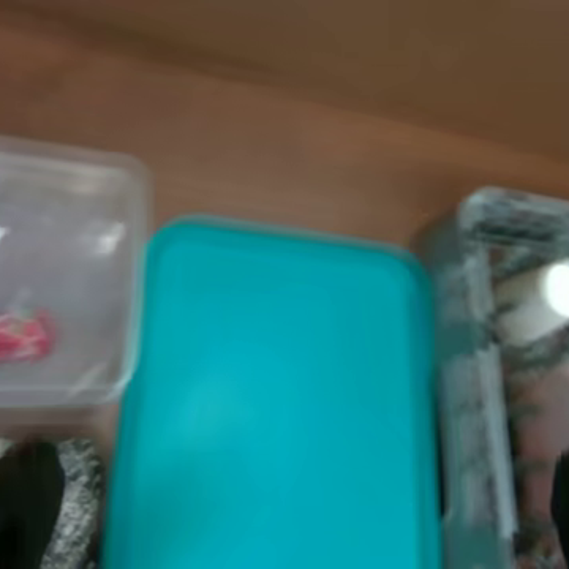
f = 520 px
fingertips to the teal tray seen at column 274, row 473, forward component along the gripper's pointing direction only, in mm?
279mm
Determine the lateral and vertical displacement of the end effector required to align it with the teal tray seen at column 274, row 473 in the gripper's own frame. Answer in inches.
Left by 1.3in / down by 11.5in
